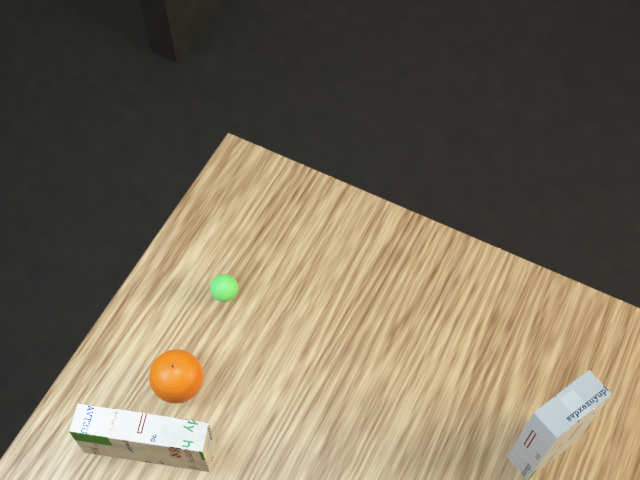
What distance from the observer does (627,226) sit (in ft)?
7.900

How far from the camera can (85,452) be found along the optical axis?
120.9 cm

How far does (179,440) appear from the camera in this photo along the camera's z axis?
44.53 inches

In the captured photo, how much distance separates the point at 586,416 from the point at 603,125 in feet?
5.446

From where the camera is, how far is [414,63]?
8.797ft

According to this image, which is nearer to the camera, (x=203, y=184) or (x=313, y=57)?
(x=203, y=184)

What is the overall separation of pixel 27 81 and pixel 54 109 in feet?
0.446

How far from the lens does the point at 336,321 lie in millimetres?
1306

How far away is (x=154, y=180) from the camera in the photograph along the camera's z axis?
2480 millimetres

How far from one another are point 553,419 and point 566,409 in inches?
0.80

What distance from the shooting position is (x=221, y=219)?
139.0cm

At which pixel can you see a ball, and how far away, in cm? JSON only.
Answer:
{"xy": [224, 287], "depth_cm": 129.0}

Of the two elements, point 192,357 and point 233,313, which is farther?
point 233,313

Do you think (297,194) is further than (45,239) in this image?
No

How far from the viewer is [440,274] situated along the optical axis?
134.3 centimetres

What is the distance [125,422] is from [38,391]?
1.131 metres

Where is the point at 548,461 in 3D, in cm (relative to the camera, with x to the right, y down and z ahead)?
(29.1, 28.3, 118.3)

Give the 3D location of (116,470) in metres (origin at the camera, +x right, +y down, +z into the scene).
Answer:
(-0.263, 0.298, 1.201)
